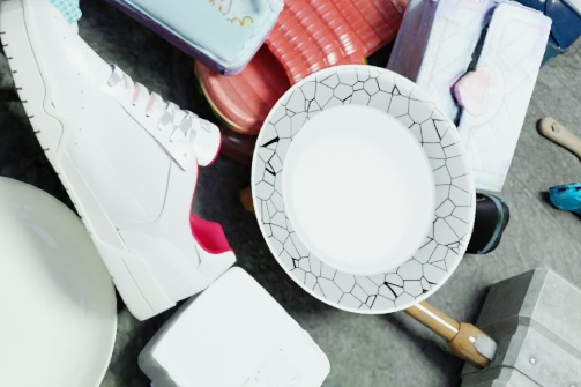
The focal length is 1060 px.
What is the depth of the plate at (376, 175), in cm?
80.9
